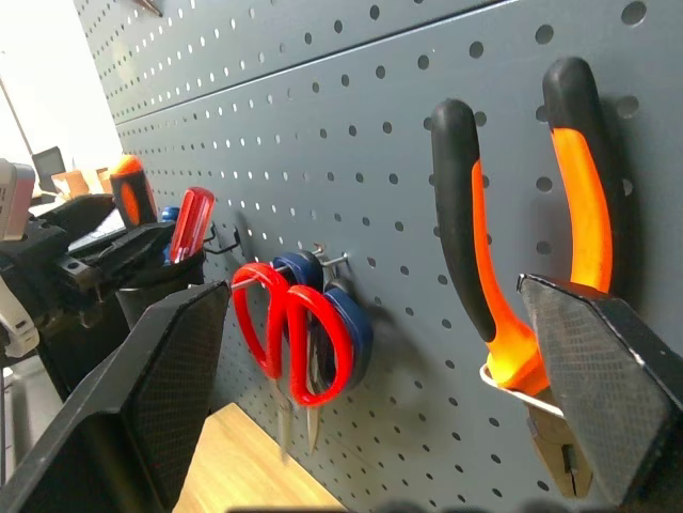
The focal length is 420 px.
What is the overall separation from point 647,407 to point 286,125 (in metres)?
0.24

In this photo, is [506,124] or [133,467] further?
[506,124]

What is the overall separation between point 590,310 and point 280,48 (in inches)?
8.76

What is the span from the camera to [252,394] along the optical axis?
500 mm

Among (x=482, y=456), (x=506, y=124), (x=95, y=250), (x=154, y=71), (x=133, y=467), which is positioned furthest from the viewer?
(x=154, y=71)

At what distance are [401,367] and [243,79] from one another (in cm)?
21.4

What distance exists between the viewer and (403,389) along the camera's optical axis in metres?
0.27

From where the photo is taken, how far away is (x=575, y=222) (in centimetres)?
13.5

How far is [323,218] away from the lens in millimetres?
265

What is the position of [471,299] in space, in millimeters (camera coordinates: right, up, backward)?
(46, -15, -143)

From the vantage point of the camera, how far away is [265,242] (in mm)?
342

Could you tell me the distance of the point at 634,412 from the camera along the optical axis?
0.217 feet

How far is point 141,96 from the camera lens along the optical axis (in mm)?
454

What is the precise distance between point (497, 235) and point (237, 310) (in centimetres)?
22.4

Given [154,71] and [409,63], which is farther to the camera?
[154,71]

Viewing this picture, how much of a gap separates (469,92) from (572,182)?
5.5 centimetres

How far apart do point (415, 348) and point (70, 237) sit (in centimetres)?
23.3

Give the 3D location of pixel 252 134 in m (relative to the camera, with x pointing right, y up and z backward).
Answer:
(-0.059, 0.087, -0.299)

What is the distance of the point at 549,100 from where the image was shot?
0.421ft

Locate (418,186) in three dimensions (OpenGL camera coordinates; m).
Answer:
(0.039, 0.033, -0.197)

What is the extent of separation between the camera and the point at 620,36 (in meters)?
0.12

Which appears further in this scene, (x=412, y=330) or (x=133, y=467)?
(x=412, y=330)

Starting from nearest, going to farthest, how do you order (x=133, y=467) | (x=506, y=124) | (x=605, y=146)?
(x=133, y=467) → (x=605, y=146) → (x=506, y=124)
